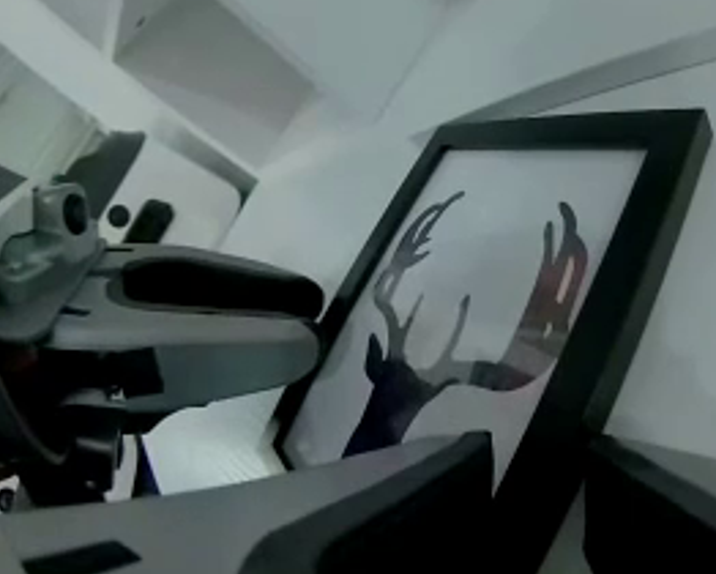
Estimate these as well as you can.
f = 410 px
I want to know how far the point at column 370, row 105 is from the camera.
Roughly 13.9 in.
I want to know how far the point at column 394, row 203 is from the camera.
Roughly 8.9 in.
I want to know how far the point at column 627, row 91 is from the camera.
Roughly 5.4 in.
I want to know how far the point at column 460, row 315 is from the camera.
Roughly 6.0 in.
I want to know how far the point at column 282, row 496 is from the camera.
Roughly 3.3 in.
